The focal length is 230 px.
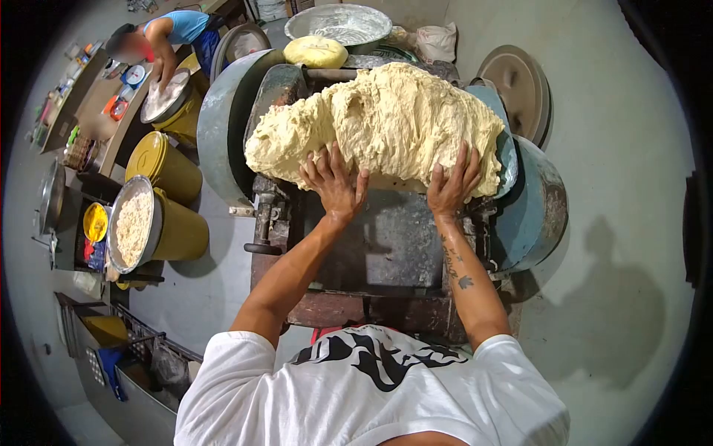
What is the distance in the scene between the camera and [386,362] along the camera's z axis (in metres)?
0.276

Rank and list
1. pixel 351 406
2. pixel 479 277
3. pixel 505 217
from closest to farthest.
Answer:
pixel 351 406, pixel 479 277, pixel 505 217

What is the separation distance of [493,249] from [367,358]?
60.2 cm

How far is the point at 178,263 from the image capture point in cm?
146.1

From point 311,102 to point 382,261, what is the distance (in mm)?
789

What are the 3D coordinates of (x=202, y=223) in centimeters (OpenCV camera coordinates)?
(-106.6, -4.3, 135.6)

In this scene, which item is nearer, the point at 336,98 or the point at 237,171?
the point at 336,98

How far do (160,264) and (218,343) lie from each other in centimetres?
202.2

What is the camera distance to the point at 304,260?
405 millimetres

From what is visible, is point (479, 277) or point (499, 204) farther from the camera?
point (499, 204)

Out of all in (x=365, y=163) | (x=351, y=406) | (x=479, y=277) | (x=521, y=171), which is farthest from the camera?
(x=521, y=171)

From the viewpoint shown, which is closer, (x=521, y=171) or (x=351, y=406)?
(x=351, y=406)

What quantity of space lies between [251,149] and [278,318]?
308 mm

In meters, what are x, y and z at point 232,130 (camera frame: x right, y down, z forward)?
(-0.284, -0.234, 0.444)

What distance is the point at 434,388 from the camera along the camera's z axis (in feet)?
0.579

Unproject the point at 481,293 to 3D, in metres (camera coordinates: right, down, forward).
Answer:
(0.227, 0.112, 0.348)

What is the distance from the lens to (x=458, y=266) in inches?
15.67

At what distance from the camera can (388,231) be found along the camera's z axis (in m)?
1.013

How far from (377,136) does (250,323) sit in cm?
38.3

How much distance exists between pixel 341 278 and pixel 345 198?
638mm

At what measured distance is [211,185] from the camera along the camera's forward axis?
1.747 ft

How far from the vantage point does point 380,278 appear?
3.323ft

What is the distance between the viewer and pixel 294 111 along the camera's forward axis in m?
0.347
